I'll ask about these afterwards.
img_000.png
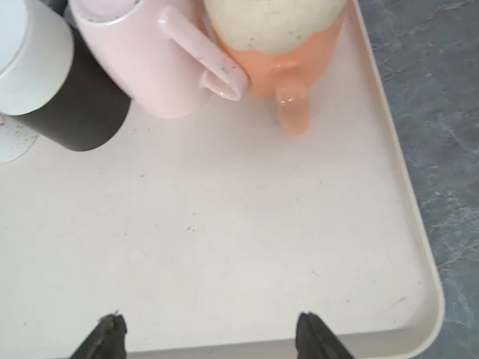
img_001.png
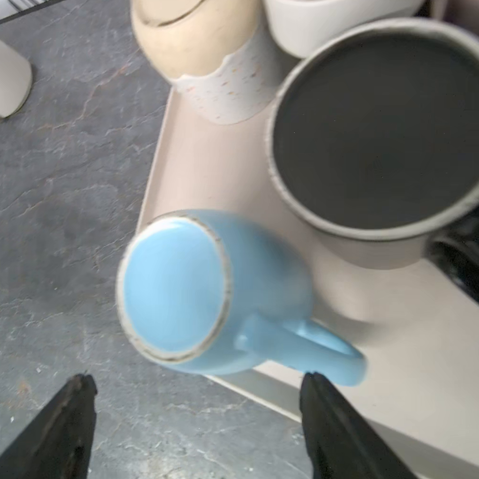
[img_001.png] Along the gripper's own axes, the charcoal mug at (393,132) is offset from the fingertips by 0.070 m right, 0.060 m up and 0.048 m forward.
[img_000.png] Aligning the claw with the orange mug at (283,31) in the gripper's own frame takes 0.042 m right and 0.073 m up.
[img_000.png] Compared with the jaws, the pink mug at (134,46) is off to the left.
